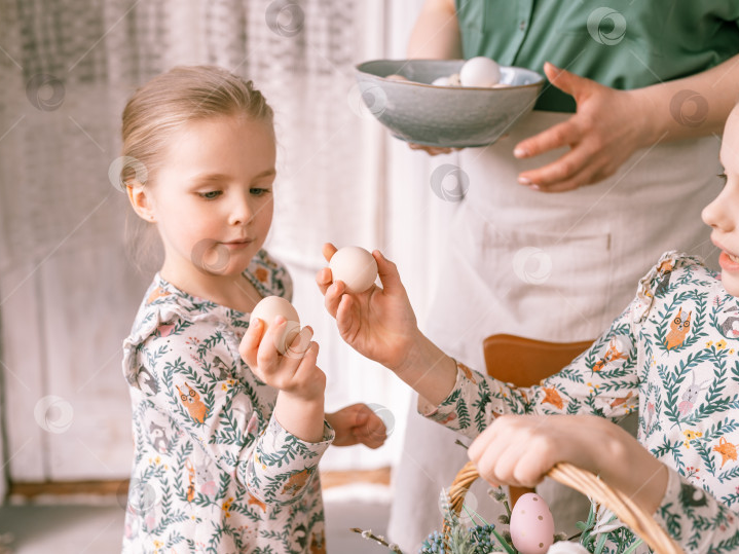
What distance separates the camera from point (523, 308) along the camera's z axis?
1381mm

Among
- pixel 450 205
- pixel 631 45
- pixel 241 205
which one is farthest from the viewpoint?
pixel 450 205

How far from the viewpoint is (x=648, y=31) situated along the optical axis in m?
1.16

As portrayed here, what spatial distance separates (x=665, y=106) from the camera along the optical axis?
1.14m

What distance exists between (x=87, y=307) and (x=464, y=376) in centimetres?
148

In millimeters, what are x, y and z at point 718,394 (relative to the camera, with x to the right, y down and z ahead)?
(392, 131, 896)

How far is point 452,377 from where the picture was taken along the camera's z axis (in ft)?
3.22

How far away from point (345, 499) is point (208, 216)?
1.54 metres

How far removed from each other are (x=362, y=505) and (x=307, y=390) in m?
1.54

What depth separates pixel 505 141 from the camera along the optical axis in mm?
1319

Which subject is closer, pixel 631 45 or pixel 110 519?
pixel 631 45

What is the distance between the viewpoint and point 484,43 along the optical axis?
1336mm

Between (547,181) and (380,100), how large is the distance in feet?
0.89

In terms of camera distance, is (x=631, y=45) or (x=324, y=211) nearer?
(x=631, y=45)

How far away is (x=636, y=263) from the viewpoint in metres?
1.28

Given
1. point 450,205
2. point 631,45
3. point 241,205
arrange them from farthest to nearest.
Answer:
point 450,205
point 631,45
point 241,205

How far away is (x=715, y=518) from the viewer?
73cm

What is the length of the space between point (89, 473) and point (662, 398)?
1852 millimetres

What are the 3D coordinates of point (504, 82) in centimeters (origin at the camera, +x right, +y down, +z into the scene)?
(21, -31, 125)

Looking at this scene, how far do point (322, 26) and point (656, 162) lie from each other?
1105mm

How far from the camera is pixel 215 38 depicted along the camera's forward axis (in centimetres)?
203

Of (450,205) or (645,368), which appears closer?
(645,368)

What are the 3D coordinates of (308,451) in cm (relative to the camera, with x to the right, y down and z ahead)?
(-7, 19, 86)
